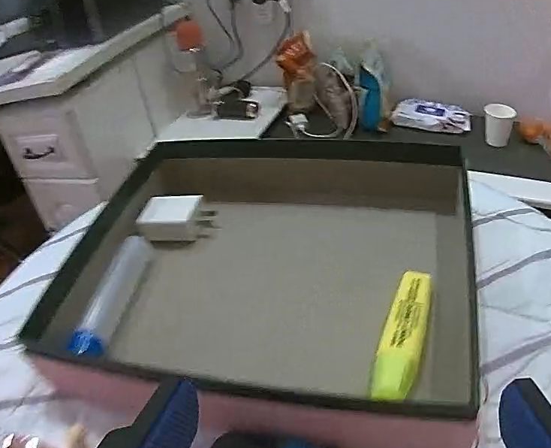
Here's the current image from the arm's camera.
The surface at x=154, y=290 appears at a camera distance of 14in.
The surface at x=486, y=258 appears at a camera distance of 13in.
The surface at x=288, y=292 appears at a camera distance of 13in.
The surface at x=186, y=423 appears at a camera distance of 4in.
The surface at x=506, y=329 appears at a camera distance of 11in.
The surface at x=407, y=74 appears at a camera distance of 45in.
